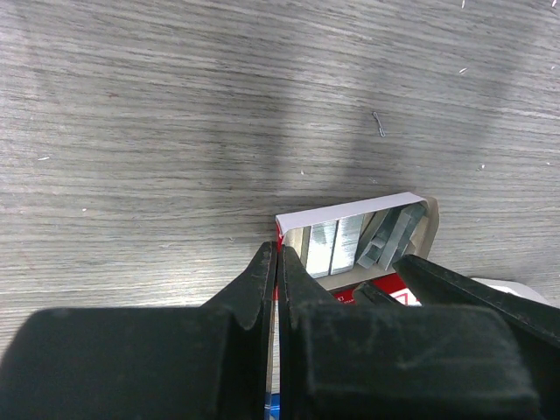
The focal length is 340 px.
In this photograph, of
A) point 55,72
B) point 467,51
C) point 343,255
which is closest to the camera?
point 55,72

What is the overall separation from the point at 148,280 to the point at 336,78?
0.373 ft

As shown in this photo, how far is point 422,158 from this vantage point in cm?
15.7

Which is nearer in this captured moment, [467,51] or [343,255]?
[467,51]

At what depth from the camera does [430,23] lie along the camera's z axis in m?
0.12

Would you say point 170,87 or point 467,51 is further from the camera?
point 467,51

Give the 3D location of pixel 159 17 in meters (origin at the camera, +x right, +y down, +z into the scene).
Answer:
(-0.036, -0.058, 0.101)

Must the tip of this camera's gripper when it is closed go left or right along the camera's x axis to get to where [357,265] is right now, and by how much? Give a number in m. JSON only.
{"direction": "right", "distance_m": 0.041}

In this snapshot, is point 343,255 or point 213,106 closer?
point 213,106

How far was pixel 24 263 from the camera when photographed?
0.425 ft

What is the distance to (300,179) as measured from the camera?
5.68 inches

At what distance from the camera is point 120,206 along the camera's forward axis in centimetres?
12.8

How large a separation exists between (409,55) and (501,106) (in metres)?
0.06

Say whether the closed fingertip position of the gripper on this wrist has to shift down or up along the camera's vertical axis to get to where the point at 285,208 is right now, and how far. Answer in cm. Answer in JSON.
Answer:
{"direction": "up", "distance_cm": 1.8}

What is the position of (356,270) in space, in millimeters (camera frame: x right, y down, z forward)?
(38, 30, 171)

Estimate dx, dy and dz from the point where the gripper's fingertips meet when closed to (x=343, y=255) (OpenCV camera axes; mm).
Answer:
(32, 4, 14)

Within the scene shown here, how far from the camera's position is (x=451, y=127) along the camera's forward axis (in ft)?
0.50

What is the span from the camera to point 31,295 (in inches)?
5.40

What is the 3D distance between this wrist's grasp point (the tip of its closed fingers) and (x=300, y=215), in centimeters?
1.9

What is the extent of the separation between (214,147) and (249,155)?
0.54 inches

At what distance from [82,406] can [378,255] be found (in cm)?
15.4

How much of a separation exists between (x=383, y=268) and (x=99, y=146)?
135mm

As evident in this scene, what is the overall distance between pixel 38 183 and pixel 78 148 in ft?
0.06

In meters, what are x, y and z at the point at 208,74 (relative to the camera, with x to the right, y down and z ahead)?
(-0.024, -0.045, 0.113)

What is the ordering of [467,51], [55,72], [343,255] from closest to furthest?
1. [55,72]
2. [467,51]
3. [343,255]

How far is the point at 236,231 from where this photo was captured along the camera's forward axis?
0.489 feet

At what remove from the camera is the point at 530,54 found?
14.4 cm
